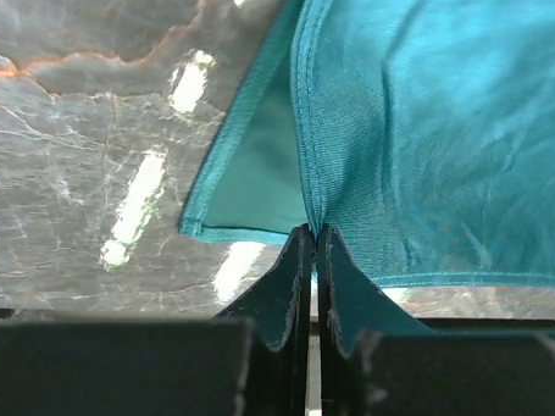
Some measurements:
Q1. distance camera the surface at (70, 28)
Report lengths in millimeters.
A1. 140 millimeters

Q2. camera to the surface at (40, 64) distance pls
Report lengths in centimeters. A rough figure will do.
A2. 15 centimeters

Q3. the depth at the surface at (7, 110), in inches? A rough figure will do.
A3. 6 inches

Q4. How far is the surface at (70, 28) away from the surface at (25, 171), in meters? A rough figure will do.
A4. 0.06 meters

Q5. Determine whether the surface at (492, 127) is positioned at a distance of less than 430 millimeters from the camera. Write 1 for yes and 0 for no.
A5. 1

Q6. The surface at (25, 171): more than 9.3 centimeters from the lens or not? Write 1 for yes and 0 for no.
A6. 1

